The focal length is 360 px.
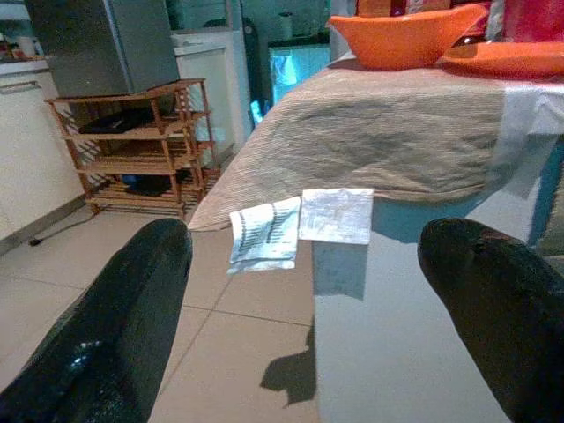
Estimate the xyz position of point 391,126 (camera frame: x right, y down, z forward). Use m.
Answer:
(0.095, -0.071, 0.311)

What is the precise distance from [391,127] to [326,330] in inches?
11.69

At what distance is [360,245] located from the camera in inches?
15.95

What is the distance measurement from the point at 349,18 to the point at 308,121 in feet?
0.524

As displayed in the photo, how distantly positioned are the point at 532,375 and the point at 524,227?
331 mm

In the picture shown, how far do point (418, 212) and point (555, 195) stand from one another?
115 millimetres

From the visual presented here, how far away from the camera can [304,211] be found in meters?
0.353

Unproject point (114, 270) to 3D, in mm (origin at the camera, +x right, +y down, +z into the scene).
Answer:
(-33, 13, 70)

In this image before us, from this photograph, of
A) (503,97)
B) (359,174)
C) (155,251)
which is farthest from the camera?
(359,174)

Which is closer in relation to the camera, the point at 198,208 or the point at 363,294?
the point at 198,208

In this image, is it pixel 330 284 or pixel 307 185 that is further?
pixel 330 284

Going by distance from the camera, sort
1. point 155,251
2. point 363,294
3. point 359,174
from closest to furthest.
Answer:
point 155,251 → point 359,174 → point 363,294

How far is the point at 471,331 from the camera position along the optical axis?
82mm

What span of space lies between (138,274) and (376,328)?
0.439 m

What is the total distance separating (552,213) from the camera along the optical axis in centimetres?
30.6

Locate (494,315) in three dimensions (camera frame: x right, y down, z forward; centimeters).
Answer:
(4.3, 2.2, 7.2)

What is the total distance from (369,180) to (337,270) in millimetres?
135

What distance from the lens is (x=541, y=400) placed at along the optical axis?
6.2cm

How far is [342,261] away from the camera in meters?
0.420

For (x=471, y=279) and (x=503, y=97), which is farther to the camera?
(x=503, y=97)

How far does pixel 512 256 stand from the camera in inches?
2.80

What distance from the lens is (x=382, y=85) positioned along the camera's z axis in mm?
336

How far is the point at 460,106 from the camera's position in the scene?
0.292 metres
